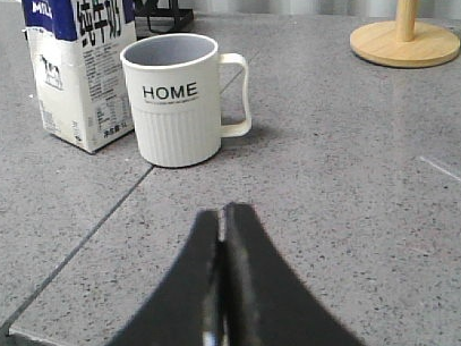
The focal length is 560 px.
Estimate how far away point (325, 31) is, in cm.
76.8
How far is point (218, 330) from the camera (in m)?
0.07
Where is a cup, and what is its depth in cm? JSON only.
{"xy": [172, 68], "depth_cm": 43.7}
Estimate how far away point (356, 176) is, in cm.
45.0
